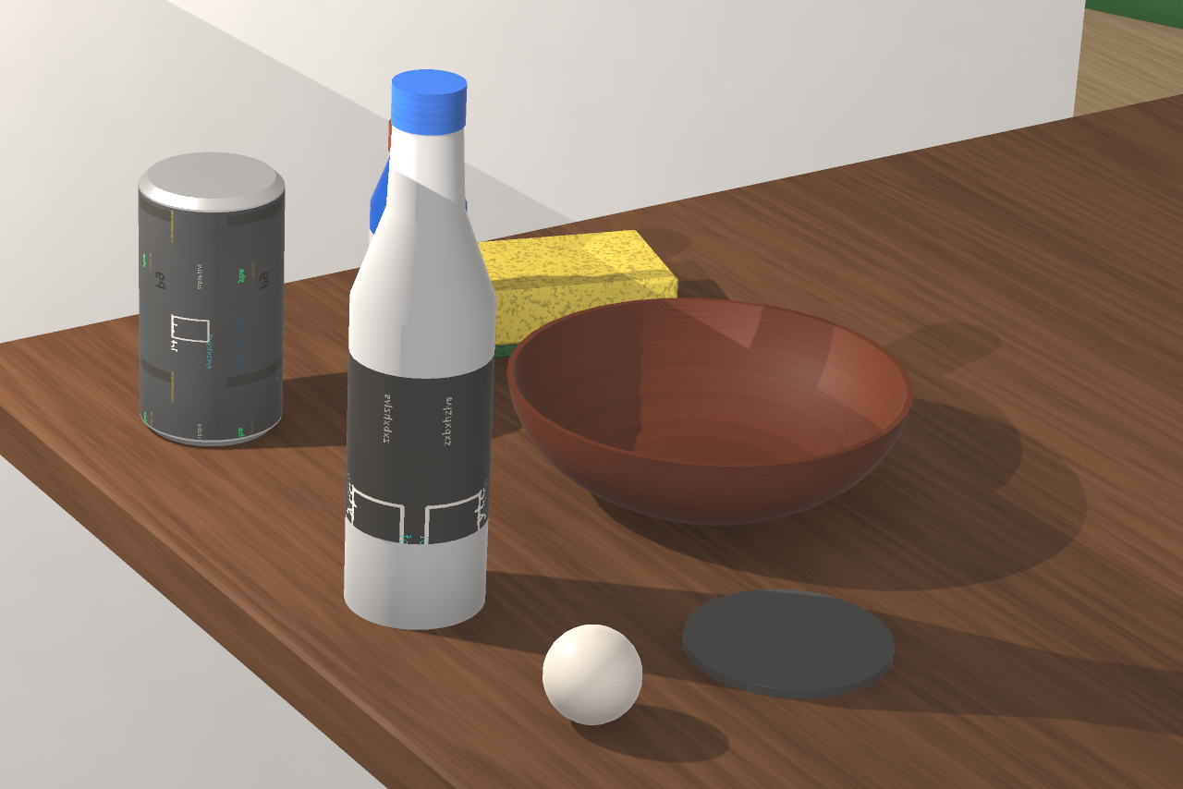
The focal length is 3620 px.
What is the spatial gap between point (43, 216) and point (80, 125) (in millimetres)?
57

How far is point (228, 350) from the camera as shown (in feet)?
5.364

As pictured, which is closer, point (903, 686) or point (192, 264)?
point (903, 686)

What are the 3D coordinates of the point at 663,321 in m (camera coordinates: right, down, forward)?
(0.034, -0.034, 1.704)

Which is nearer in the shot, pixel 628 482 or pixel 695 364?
pixel 628 482

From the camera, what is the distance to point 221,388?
1.642 meters

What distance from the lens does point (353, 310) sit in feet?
4.812

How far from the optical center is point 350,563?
59.52 inches

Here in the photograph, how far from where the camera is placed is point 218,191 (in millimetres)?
1615

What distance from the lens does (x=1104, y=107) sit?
4.625 m

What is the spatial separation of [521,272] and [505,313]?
2.9 centimetres

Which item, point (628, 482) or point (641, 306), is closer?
point (628, 482)

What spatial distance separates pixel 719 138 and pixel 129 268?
0.429 metres

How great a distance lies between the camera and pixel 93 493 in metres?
1.623

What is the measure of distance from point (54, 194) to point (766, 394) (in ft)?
1.834

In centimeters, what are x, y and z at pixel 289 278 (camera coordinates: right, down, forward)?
(-18.3, -7.0, 219.5)

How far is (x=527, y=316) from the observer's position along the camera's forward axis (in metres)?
1.757

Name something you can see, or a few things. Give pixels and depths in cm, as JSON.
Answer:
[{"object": "can", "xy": [211, 297], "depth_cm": 162.2}, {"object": "coaster", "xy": [788, 643], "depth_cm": 150.2}]
